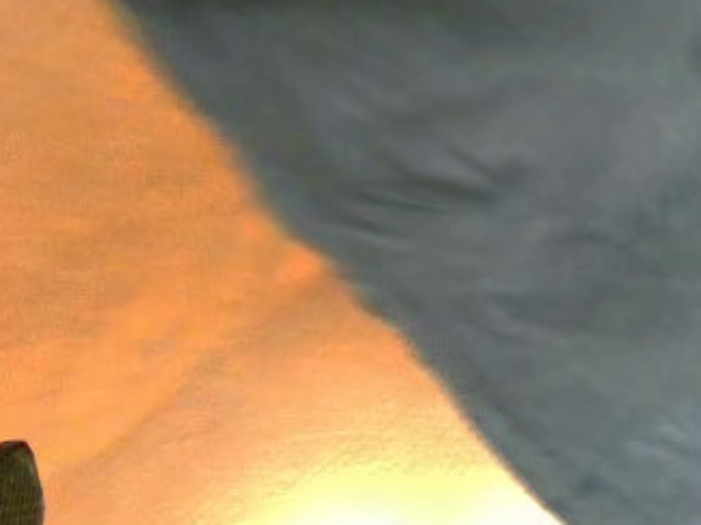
**how far away is pixel 172,108 from the camera in this shot
(Unit: centimetres)**
30.6 cm

**How far off is pixel 603,251 from whoever took this picture? (Unit: centimetres)**
29.1 cm

**Give me the range from the camera to pixel 376,335. (Unit: centimetres)**
30.1 cm

**Work out how far pixel 73,127 is from pixel 562,144. (Unit: centimetres)**
21.3 cm

**Please compute the straight-line distance between pixel 429,416 and pixel 603,251. (Unit: centimetres)**
10.2 cm

**Check: pixel 429,416 nearer than 60 cm to camera?**
yes

**Compute the depth of pixel 564,31 in camera coordinates. (Unit: centimetres)**
28.8 cm

